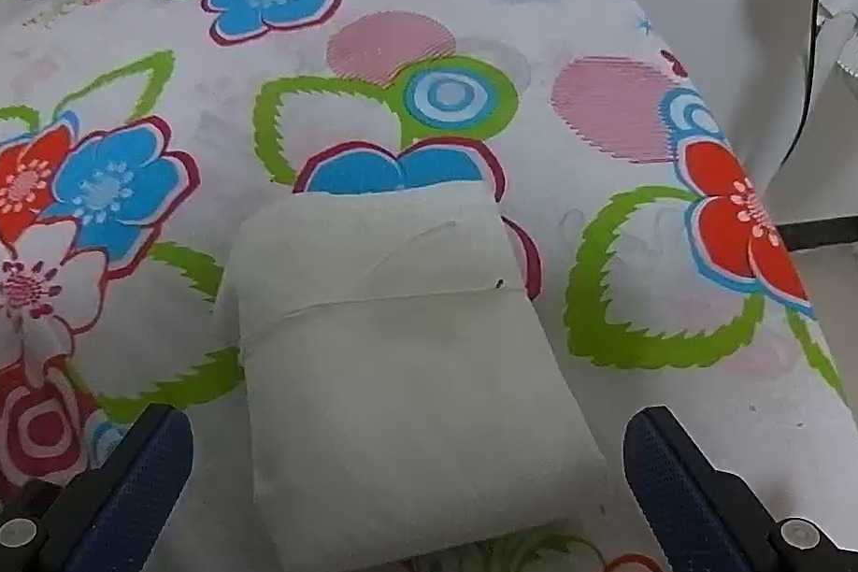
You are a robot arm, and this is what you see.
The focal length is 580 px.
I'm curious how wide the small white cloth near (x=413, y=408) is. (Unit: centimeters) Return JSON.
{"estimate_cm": 6.8}

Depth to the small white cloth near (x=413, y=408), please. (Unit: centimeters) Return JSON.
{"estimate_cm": 11.7}

